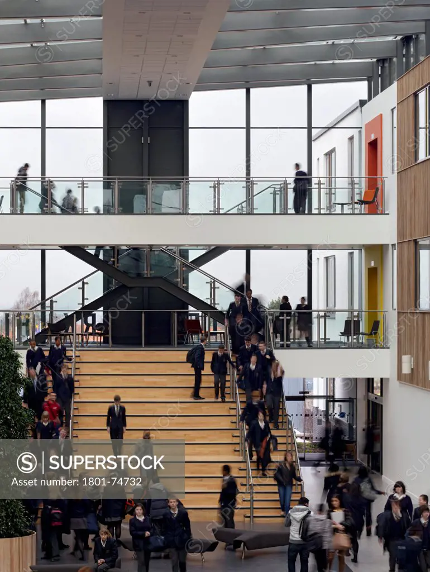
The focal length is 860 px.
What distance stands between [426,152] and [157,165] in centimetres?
924

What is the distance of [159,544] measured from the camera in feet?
42.7

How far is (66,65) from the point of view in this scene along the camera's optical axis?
2386 cm

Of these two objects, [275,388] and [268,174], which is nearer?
[275,388]

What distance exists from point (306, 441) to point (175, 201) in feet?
37.5

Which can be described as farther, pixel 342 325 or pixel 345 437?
pixel 345 437

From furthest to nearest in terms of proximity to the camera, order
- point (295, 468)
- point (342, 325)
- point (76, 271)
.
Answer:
point (76, 271)
point (342, 325)
point (295, 468)

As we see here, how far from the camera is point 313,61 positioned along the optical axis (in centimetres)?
2420

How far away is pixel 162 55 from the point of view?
20766 mm

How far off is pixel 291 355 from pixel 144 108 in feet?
29.8

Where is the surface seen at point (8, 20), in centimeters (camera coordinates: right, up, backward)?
(-482, 618, -1995)

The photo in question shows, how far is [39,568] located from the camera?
12.6 m

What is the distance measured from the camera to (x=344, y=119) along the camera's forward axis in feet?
89.3

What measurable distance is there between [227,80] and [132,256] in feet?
20.9

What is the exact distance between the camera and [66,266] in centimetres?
2712

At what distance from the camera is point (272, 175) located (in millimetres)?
27031

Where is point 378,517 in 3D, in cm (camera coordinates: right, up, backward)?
(252, -357, -1323)

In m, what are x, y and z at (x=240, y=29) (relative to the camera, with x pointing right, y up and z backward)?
(0.61, 6.06, -20.23)

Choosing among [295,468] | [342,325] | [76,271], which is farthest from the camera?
[76,271]

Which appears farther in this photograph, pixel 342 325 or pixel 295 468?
pixel 342 325

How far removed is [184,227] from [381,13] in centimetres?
711

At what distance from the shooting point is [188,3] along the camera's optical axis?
55.3ft

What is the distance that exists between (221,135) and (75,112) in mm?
4675
